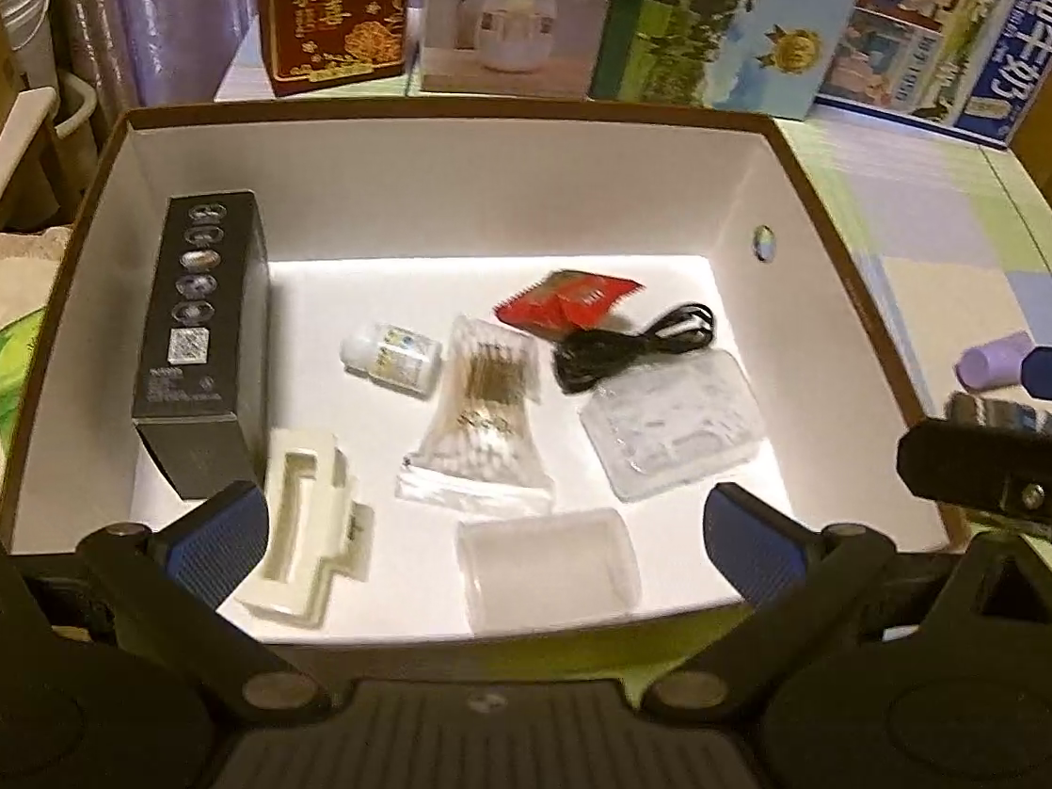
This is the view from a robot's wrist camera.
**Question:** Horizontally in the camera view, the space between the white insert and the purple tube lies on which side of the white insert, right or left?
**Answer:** right

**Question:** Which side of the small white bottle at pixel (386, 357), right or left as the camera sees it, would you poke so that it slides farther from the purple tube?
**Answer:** right

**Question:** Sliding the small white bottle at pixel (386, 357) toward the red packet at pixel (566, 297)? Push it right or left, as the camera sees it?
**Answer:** right

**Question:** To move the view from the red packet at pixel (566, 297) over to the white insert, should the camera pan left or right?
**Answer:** left

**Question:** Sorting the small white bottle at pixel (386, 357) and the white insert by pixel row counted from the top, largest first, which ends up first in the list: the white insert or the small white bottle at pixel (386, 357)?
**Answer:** the white insert

